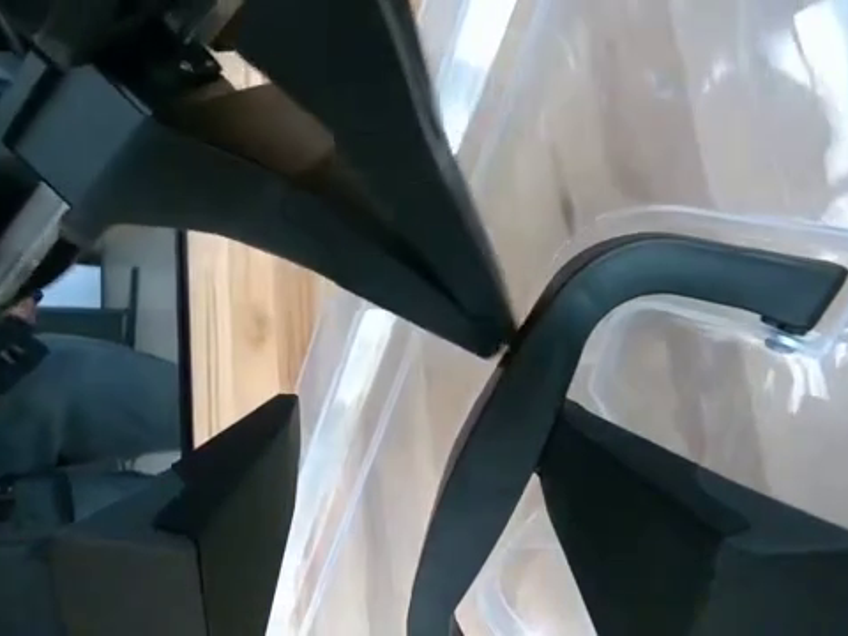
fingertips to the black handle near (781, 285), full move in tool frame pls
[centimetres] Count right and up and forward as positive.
+5.0, +3.1, -1.6

